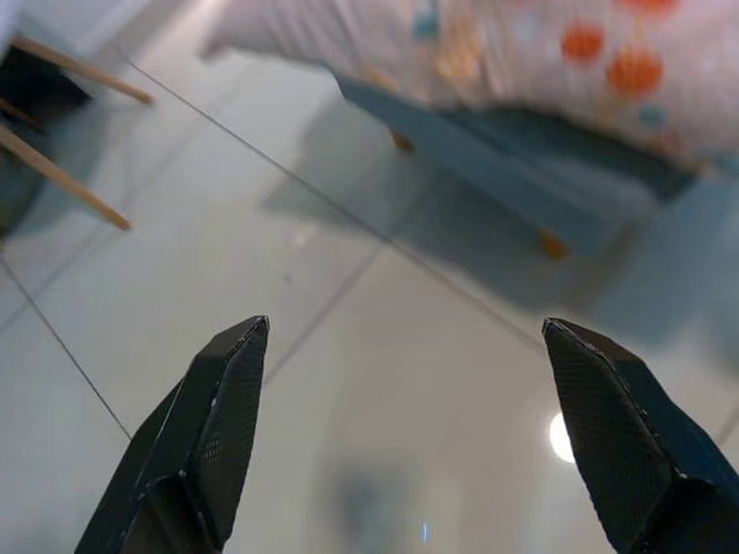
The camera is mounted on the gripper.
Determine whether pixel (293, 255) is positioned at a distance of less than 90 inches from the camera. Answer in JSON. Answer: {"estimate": true}
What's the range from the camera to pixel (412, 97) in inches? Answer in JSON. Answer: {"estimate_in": 17.8}
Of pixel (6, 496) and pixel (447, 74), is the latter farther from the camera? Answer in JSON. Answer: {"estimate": false}
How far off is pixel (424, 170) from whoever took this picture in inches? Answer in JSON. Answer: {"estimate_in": 36.3}
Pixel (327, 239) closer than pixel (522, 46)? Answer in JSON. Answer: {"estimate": false}
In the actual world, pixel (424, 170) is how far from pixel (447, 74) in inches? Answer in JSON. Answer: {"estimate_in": 20.3}
